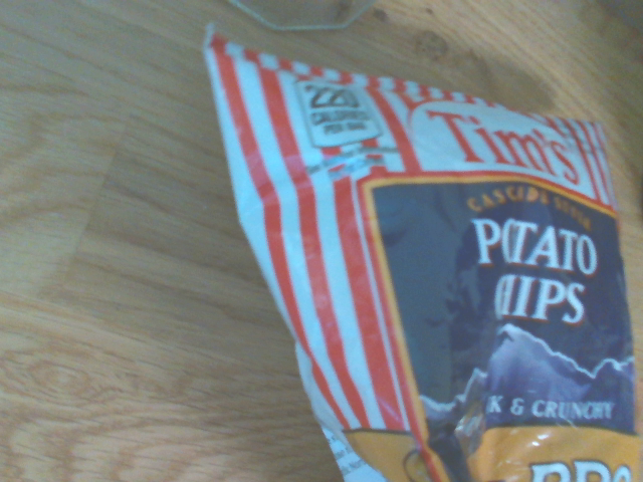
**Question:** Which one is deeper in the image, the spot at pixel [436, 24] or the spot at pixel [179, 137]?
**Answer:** spot at pixel [436, 24]

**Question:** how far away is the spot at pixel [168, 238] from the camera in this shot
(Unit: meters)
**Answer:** 0.159

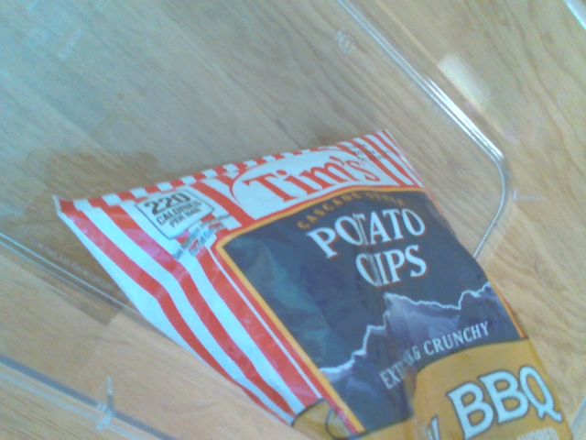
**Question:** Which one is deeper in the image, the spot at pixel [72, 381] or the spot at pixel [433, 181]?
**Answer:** spot at pixel [433, 181]

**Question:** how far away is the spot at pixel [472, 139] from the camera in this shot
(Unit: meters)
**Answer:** 0.269

